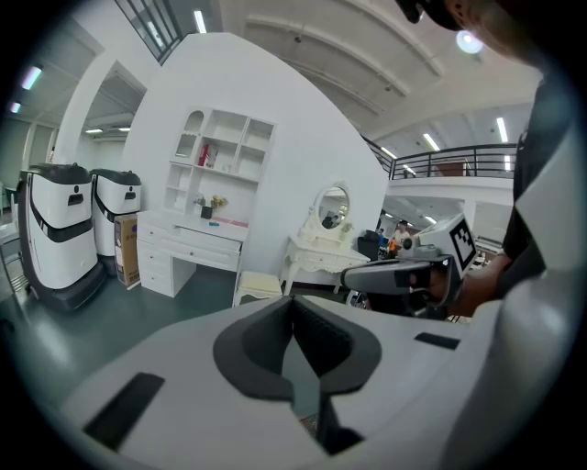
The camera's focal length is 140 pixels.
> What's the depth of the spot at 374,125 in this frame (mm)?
3997 mm
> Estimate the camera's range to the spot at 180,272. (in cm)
114.8 cm
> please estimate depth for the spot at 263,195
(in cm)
158.9 cm
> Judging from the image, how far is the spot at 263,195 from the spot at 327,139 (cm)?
116.1 cm
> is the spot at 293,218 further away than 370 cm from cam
no
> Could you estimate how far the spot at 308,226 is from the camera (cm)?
177.8 cm
